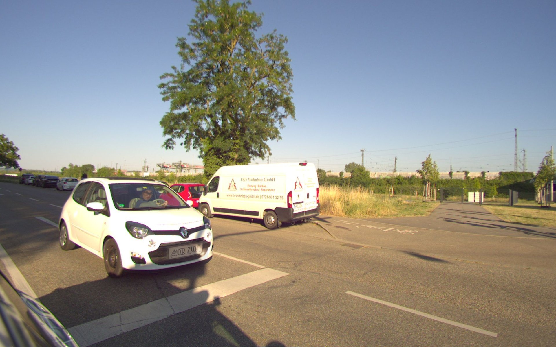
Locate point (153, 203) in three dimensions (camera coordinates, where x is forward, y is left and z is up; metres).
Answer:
(5.99, 2.49, -0.63)

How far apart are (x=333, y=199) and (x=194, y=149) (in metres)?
14.0

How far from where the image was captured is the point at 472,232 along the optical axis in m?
10.7

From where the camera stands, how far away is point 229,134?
2278 centimetres

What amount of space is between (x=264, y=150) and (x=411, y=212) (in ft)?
38.7

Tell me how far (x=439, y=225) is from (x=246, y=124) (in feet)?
47.4

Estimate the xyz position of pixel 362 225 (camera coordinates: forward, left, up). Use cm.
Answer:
(1204, -370, -215)

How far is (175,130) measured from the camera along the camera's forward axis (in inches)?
977

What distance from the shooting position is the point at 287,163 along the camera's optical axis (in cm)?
1075

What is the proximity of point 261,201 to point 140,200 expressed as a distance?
5.70 m

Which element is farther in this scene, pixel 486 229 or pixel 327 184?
pixel 327 184

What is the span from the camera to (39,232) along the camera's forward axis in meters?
7.55

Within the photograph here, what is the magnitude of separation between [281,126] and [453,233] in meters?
18.2

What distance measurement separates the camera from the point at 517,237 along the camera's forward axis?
32.5ft

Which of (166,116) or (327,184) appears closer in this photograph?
(327,184)

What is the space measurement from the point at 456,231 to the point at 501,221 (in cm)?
603

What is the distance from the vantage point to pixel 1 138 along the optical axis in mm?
69042

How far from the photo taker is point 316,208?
38.1 ft

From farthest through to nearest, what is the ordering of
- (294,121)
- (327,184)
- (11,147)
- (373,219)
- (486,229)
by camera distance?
(11,147) → (294,121) → (327,184) → (373,219) → (486,229)

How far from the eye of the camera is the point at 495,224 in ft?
42.8

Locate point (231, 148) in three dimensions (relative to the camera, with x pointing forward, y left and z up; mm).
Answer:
(23668, 3471, 1893)

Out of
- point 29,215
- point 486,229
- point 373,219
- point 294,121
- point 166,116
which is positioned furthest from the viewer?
point 294,121
